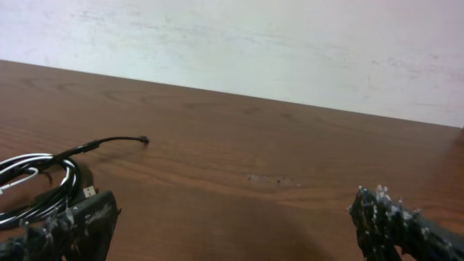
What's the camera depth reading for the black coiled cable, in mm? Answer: 269
